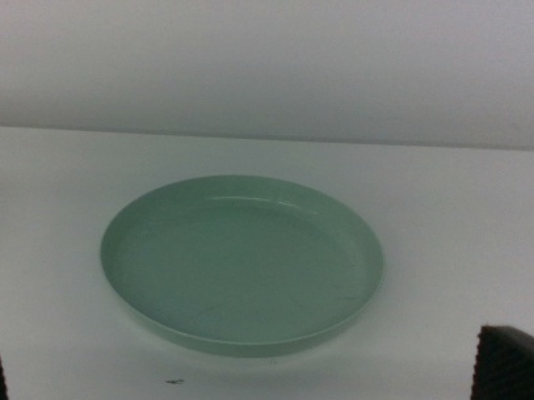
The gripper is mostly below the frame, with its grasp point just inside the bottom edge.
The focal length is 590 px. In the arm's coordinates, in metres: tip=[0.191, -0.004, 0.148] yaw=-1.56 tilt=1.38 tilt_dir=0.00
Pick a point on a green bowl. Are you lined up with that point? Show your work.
Green bowl: pixel (242, 260)
Going straight down, the gripper lands: below the picture
Error right in the picture ~ 0.016 m
Error up in the picture ~ 0.265 m
Picture right, in the arm's axes = (cos(yaw), sin(yaw)) = (cos(-1.56), sin(-1.56)) = (0.011, -1.000)
Picture up, in the arm's axes = (-sin(yaw), cos(yaw)) = (1.000, 0.011)
Move = error right * picture right + error up * picture up = 0.016 * (0.011, -1.000) + 0.265 * (1.000, 0.011) = (0.265, -0.013) m
Target = tip + move = (0.191, -0.004) + (0.265, -0.013) = (0.456, -0.017) m
Distance to move = sqrt(0.265**2 + (-0.013)**2) = 0.265 m
Lined up (within 0.02 m)? 0.265 >= 0.02, so no
